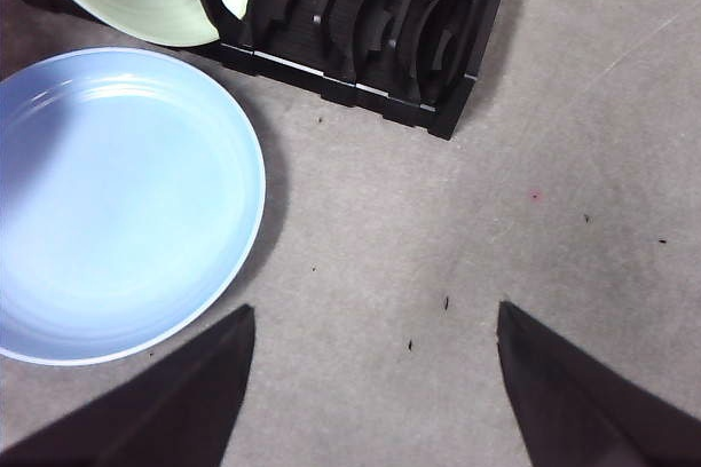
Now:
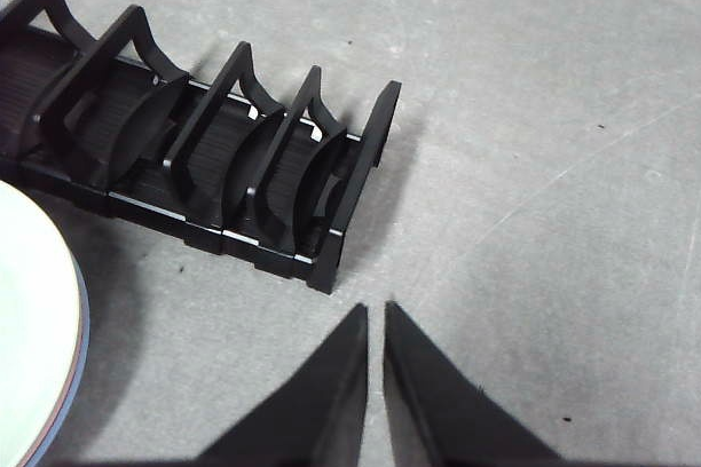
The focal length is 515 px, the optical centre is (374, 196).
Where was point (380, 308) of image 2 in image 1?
[494, 151]
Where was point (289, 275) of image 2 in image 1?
[412, 123]
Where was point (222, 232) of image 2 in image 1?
[355, 86]
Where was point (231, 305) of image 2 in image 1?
[366, 149]
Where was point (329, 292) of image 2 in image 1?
[448, 138]
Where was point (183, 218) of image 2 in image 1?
[321, 73]
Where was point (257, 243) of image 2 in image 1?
[386, 94]
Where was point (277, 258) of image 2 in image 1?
[404, 107]
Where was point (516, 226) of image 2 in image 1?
[620, 75]
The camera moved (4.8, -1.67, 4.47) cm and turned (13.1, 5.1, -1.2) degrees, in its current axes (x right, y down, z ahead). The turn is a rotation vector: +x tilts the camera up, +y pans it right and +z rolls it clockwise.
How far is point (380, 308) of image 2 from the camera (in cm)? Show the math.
Match in image 1: (494, 151)
Lens distortion: small
Corrected for the turn = (494, 151) rotated by (-13.1, -5.1, 1.2) degrees = (447, 271)
Parallax in x = 447 - 380 = 67 px
Pixels from centre = 447 - 374 = 73 px
Depth = (focal length * move right - pixels from centre * move ahead) / parallax = (515 * 4.8 - 73 * 4.47) / 67 = (2472 - 326.31) / 67 = 2145.69 / 67 = 32.0 cm
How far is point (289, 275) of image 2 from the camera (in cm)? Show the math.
Match in image 1: (412, 123)
Lens distortion: small
Corrected for the turn = (412, 123) rotated by (-13.1, -5.1, 1.2) degrees = (366, 242)
Parallax in x = 366 - 289 = 77 px
Pixels from centre = 366 - 374 = -8 px
Depth = (focal length * move right - pixels from centre * move ahead) / parallax = (515 * 4.8 - (-8) * 4.47) / 77 = (2472 - (-35.76)) / 77 = 2507.76 / 77 = 32.6 cm
